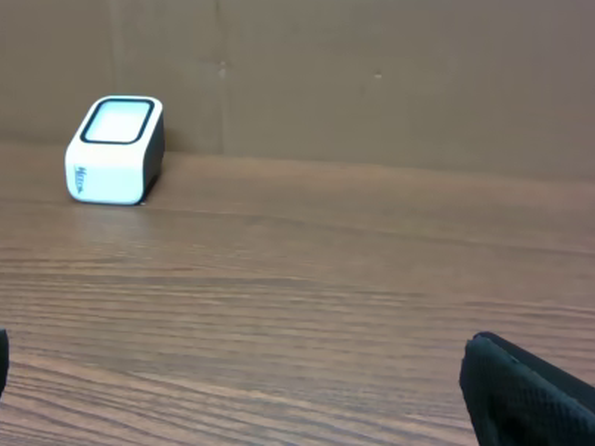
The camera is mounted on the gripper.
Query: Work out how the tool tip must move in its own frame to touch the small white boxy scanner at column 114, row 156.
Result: Left: 0.132 m; down: 0.119 m; forward: 0.399 m
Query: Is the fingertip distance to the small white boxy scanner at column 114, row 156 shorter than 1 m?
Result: Yes
